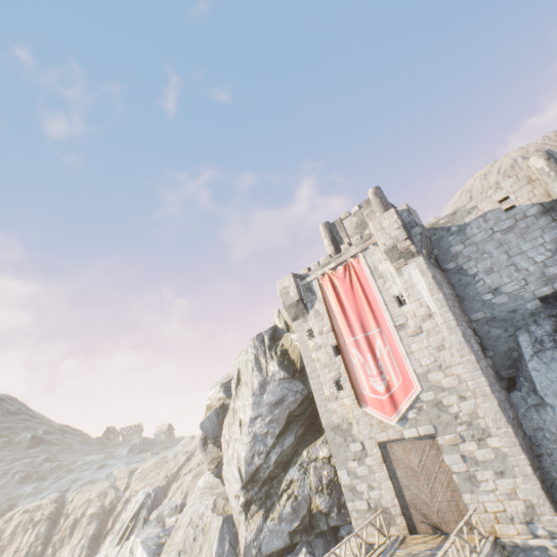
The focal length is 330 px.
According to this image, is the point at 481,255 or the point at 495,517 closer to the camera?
the point at 495,517

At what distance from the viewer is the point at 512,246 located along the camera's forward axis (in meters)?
17.1

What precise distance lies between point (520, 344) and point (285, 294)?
12.6 metres

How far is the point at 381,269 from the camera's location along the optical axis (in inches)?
720

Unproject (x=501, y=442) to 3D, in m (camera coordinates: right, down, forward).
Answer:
(9.05, 6.71, 13.91)

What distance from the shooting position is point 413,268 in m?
17.2

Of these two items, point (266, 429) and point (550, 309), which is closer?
point (550, 309)

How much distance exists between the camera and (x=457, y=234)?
18832 millimetres

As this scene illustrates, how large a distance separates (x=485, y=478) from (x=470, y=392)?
3.37 metres

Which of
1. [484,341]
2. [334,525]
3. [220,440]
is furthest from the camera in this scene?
[220,440]

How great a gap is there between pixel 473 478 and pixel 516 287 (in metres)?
9.07

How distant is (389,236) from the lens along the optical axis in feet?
58.1

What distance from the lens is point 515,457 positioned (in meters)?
13.5

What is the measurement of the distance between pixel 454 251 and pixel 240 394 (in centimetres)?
1837

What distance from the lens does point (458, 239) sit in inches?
739

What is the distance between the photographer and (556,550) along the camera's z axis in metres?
12.3

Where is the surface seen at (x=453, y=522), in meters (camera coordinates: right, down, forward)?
(7.58, 10.66, 14.79)

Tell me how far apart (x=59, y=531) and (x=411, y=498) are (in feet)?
164

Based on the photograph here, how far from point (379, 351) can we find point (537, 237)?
30.7 feet

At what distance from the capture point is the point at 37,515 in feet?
153

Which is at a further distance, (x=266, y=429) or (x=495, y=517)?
(x=266, y=429)

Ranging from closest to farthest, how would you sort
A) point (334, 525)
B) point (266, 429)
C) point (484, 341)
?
point (484, 341) < point (334, 525) < point (266, 429)

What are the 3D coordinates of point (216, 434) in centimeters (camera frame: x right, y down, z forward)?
(-569, 1424, 2970)
